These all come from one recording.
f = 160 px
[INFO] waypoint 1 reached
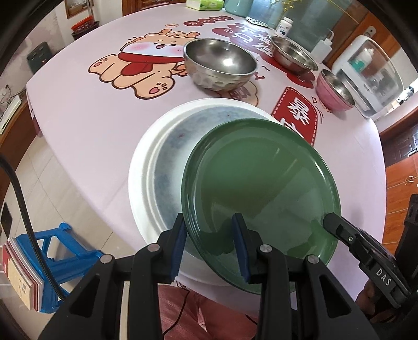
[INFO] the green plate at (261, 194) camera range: 5.9 in
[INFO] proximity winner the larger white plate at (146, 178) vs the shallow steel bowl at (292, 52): The larger white plate
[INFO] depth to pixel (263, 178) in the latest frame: 6.1 in
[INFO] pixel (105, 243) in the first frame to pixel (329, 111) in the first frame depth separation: 17.5 in
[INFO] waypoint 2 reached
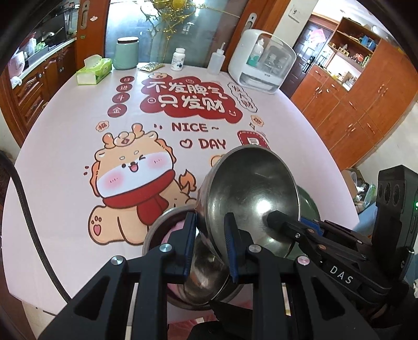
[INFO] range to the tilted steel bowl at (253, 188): 6.3 in
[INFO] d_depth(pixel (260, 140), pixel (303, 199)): 5.4 in
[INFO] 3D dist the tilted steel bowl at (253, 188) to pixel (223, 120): 13.4 in
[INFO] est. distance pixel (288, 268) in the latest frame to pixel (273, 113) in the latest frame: 25.9 in
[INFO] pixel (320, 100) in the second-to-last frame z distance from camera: 11.8 in
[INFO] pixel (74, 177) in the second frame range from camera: 9.3 in
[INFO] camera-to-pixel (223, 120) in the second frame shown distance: 17.7 in
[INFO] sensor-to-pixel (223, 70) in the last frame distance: 27.8 in
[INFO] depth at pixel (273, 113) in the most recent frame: 23.3 in
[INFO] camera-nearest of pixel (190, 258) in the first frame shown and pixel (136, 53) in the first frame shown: Pixel (190, 258) in the first frame shown
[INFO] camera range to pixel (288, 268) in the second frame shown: 2.5 in
